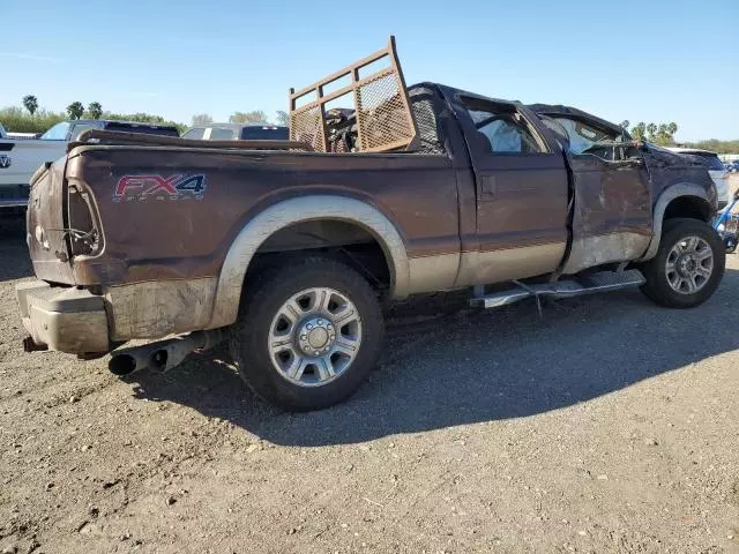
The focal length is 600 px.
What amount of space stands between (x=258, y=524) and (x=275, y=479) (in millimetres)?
366

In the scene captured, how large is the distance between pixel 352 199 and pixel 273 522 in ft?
6.46

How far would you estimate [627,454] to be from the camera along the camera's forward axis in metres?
3.21

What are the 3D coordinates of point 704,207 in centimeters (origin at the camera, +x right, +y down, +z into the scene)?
(339, -71, 605)

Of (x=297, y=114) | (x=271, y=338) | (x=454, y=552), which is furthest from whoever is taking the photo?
(x=297, y=114)

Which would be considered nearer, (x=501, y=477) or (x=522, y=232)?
(x=501, y=477)

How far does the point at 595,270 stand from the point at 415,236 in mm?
2529

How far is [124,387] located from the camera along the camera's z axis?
418 centimetres

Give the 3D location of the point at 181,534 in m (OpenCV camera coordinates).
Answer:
(-0.80, 1.10, 2.56)

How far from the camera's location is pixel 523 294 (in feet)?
15.6

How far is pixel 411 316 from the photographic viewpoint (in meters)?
5.61

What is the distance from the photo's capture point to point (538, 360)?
4562mm

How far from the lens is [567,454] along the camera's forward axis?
3.21 metres

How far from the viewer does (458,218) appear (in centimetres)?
425

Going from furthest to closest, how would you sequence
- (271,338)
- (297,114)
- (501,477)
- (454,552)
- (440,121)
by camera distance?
(297,114) > (440,121) > (271,338) > (501,477) > (454,552)

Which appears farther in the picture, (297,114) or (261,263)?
(297,114)

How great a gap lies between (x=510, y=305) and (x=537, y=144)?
1722 millimetres

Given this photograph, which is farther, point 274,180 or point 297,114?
point 297,114

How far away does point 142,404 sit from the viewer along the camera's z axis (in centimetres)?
390

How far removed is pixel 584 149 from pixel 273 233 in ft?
11.1

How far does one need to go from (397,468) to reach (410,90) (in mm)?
3105

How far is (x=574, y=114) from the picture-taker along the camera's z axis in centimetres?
580

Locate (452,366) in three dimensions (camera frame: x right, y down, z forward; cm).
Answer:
(62, 67, 447)
